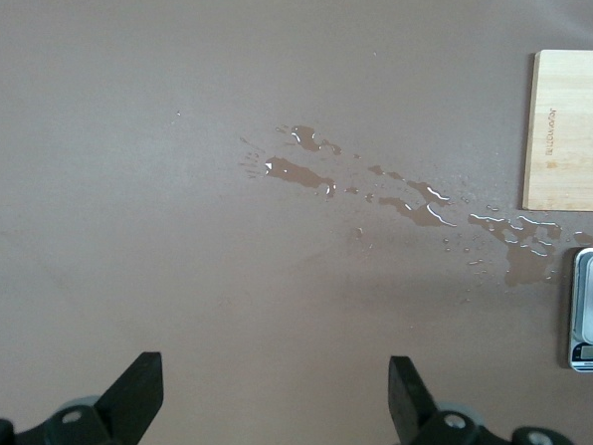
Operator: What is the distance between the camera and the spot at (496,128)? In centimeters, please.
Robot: 59.9 cm from the camera.
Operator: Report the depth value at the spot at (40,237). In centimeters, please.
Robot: Estimated at 62.3 cm.
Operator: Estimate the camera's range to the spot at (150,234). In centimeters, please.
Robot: Close to 62.1 cm.
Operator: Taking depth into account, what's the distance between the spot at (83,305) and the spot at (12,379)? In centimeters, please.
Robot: Best guess: 18.1 cm.
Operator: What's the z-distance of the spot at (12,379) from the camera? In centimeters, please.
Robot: That's 64.4 cm.
